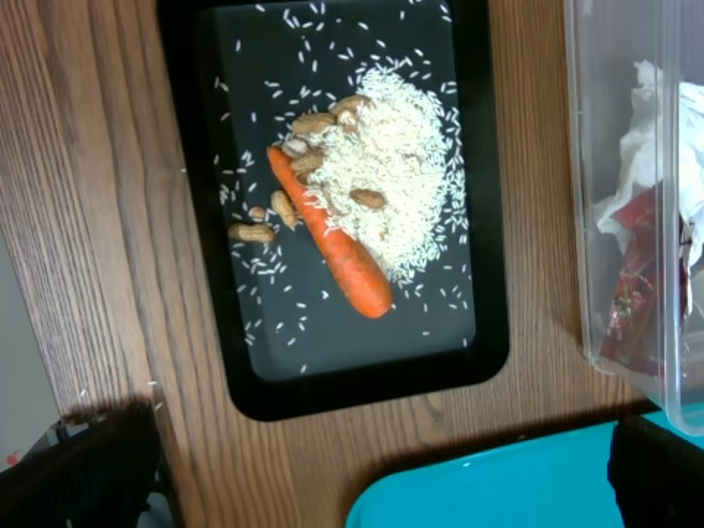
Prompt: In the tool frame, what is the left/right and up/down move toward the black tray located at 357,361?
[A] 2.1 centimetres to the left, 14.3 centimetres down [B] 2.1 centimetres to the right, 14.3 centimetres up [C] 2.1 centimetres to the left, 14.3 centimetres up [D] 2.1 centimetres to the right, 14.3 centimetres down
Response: [A]

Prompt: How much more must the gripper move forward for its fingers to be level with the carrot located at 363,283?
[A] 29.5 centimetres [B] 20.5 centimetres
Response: [B]

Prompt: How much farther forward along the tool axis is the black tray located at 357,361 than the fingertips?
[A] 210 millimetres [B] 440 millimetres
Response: [A]

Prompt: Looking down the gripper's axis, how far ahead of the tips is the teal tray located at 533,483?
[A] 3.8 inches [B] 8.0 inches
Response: [B]

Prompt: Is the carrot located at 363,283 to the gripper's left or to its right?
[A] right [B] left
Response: [B]

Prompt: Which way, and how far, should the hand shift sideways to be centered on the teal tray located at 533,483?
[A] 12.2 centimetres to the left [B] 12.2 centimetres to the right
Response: [B]

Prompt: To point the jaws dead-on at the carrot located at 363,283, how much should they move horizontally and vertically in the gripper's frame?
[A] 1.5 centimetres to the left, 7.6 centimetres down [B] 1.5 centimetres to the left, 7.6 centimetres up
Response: [A]

